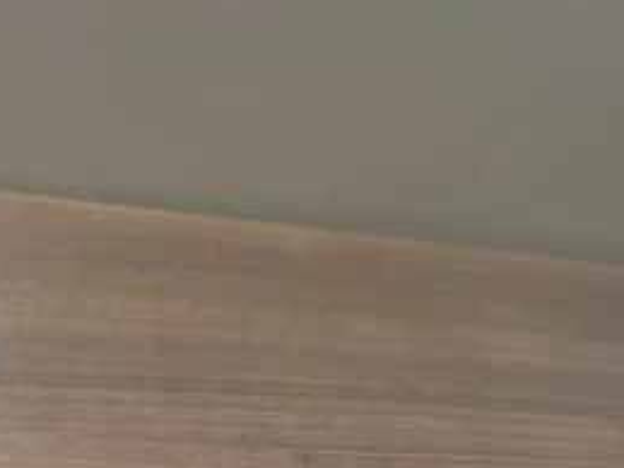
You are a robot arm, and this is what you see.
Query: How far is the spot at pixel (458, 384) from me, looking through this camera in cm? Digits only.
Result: 46.0
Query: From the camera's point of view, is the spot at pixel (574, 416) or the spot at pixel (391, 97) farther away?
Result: spot at pixel (391, 97)
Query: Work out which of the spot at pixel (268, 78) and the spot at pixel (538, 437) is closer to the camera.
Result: spot at pixel (538, 437)
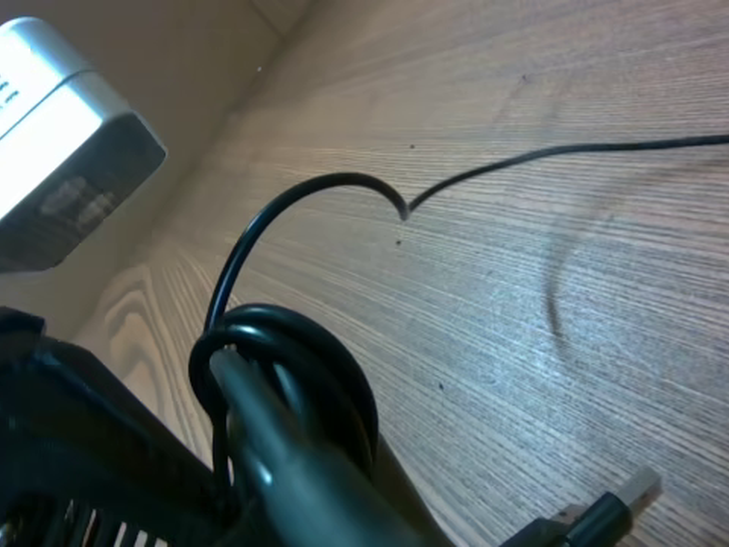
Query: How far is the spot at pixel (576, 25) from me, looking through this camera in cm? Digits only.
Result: 29.9
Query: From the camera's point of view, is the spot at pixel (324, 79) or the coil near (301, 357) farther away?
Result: spot at pixel (324, 79)
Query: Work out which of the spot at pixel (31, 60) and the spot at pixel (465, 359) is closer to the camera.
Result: spot at pixel (31, 60)
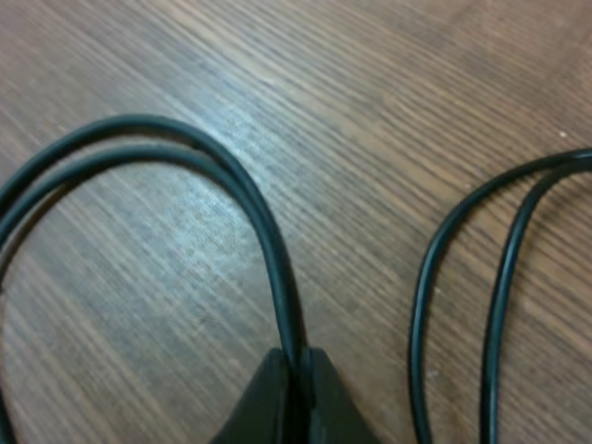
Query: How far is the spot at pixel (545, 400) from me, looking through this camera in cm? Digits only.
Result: 9.3
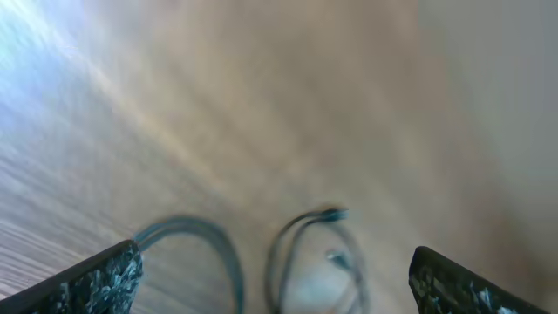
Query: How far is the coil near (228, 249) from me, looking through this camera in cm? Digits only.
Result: 24.4
